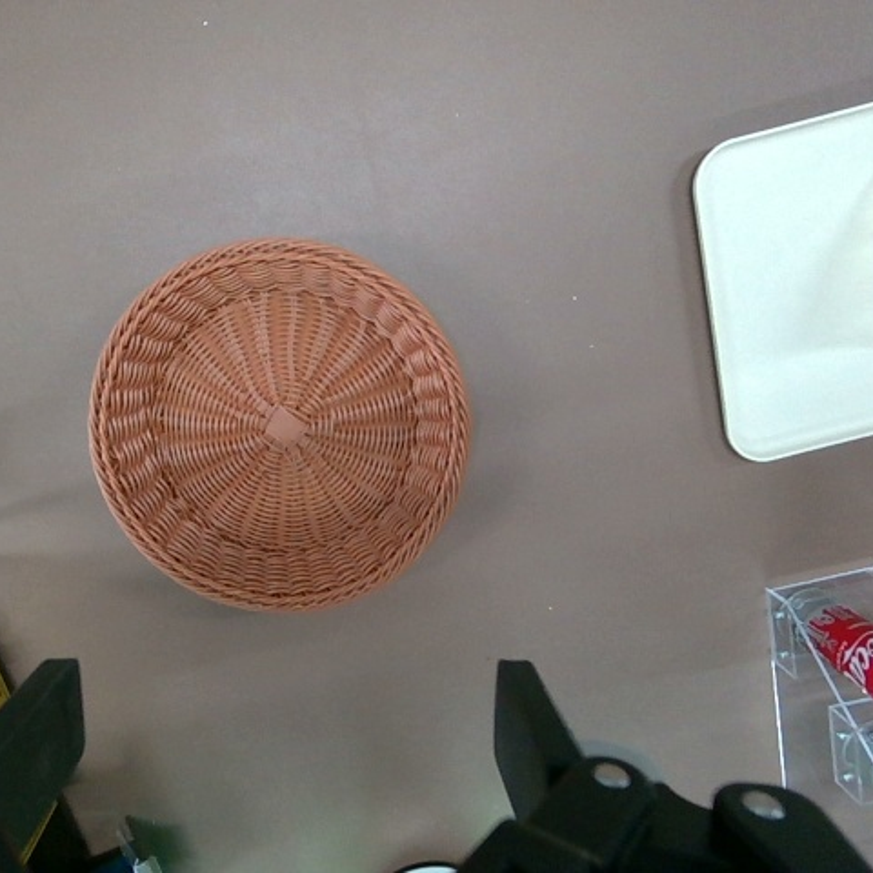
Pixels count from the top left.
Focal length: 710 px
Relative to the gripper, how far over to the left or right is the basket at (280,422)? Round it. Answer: 0.04 m to the left
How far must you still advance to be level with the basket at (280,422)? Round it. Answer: About 0.43 m
